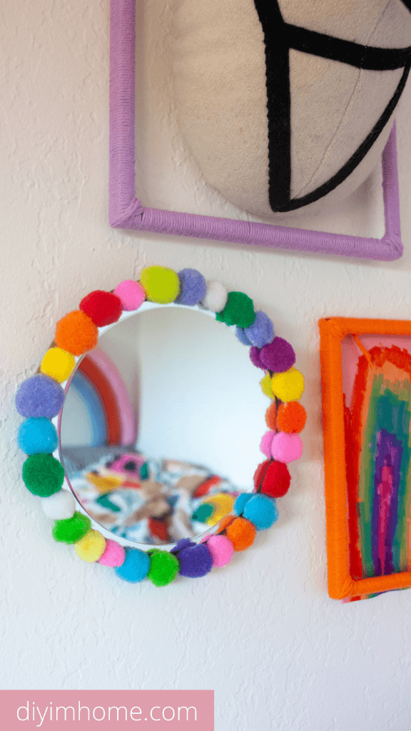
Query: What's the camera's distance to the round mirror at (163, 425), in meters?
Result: 0.626 m
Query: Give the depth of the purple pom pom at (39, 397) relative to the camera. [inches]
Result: 22.4 in
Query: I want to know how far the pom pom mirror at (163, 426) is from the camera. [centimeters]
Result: 62.6 cm
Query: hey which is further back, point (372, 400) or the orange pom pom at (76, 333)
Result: Point (372, 400)
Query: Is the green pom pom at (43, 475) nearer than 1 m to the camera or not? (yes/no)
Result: Yes
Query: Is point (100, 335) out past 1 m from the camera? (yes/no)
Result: No
